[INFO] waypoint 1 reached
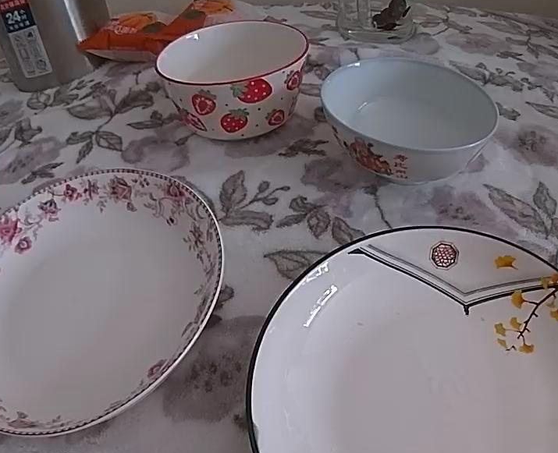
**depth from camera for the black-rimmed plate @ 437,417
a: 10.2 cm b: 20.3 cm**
b: 20.3 cm

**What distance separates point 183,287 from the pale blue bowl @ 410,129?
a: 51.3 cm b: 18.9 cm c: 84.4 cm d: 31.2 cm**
b: 18.9 cm

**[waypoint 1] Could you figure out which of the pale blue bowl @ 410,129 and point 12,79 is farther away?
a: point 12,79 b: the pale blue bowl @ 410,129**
a: point 12,79

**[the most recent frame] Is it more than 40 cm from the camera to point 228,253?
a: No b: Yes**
a: No

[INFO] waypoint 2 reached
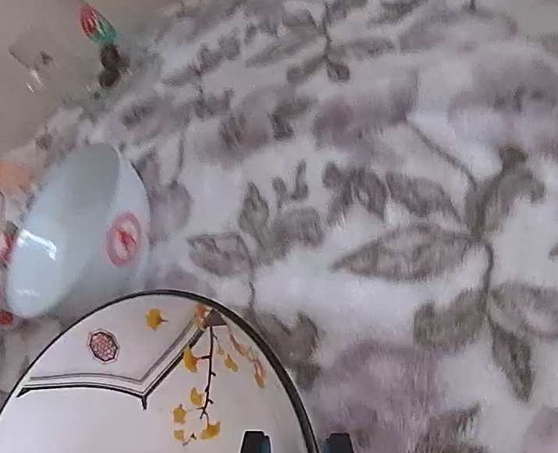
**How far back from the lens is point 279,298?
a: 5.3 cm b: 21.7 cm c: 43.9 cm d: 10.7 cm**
b: 21.7 cm

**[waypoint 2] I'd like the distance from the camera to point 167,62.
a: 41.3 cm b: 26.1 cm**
a: 41.3 cm

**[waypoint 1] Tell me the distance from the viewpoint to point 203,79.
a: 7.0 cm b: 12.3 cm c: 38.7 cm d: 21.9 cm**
c: 38.7 cm

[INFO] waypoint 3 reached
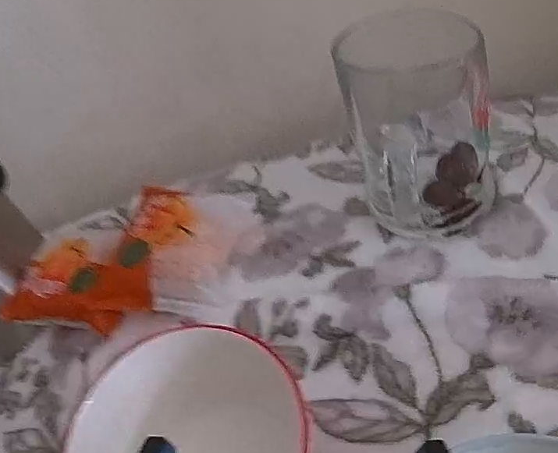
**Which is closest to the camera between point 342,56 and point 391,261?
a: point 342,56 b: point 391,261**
a: point 342,56

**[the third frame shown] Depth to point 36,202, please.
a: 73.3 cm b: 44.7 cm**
b: 44.7 cm

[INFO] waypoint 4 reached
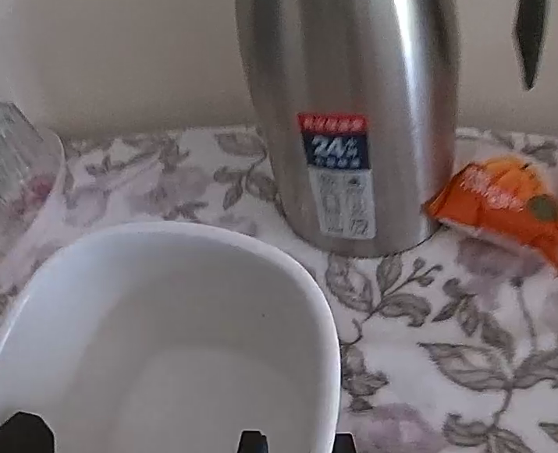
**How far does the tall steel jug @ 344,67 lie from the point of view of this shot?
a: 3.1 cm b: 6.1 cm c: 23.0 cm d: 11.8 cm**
c: 23.0 cm

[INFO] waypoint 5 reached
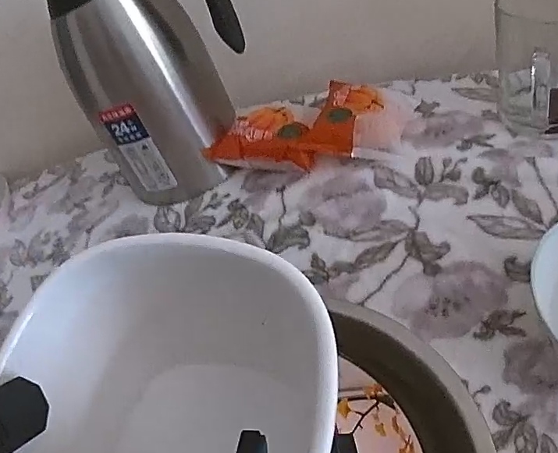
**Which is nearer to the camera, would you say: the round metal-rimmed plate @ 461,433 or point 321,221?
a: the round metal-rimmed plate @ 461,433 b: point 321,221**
a: the round metal-rimmed plate @ 461,433

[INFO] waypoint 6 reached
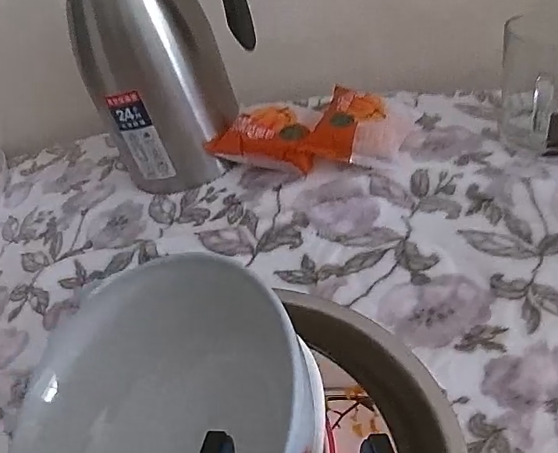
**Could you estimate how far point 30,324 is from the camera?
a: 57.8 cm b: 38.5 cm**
b: 38.5 cm

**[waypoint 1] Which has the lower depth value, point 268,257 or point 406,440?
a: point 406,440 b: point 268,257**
a: point 406,440

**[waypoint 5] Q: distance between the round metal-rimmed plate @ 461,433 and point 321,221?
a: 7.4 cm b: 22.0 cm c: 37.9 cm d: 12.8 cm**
b: 22.0 cm

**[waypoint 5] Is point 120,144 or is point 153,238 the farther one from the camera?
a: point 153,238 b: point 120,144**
b: point 120,144

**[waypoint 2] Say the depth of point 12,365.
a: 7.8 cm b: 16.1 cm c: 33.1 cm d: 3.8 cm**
c: 33.1 cm

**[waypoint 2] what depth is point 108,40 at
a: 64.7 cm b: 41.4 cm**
b: 41.4 cm

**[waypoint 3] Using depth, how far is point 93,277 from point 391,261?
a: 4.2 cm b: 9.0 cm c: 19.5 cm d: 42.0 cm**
c: 19.5 cm

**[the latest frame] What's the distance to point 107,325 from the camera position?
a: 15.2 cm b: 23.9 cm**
a: 15.2 cm

